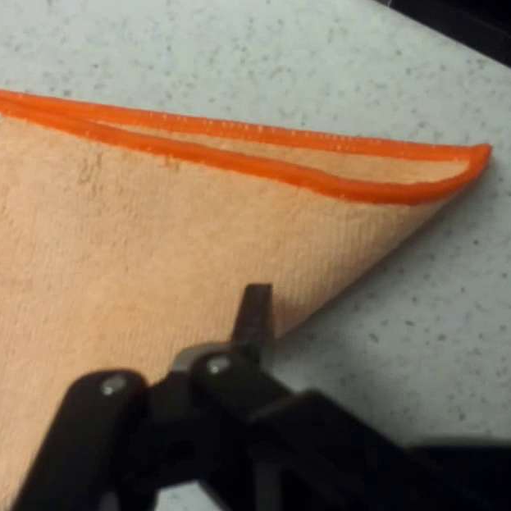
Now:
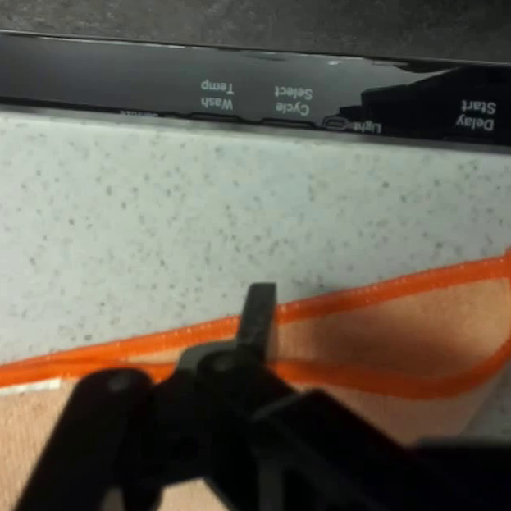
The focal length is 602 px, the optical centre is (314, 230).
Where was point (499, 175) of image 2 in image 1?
[498, 82]
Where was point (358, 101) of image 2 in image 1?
hidden
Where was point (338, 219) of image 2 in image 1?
[344, 67]
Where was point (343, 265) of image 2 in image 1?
[330, 111]
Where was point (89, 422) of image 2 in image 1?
on the gripper
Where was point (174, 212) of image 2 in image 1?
[201, 6]
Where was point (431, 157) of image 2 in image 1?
[447, 44]
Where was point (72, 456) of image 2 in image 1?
on the gripper
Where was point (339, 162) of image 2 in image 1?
[367, 17]
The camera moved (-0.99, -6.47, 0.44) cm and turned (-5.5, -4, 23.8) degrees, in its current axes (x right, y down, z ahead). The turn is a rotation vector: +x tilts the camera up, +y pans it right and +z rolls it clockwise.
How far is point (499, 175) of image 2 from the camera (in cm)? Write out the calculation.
In image 1: (498, 82)
Lens distortion: small
Corrected for the turn = (498, 82) rotated by (5.5, 4, -23.8) degrees = (458, -58)
Disparity in y = -58 - 175 = -233 px
Pixels from centre = -58 - 230 = -288 px
Depth = (focal length · move down - pixels from centre · move ahead) / disparity = (602 · (-6.47) - (-288) · 0.44) / (-233) = (-3894.94 - (-126.72)) / (-233) = -3768.22 / (-233) = 16.2 cm
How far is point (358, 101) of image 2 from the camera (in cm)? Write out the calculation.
In image 1: hidden, so can't triangulate
Estimated depth ≈ 22.5 cm
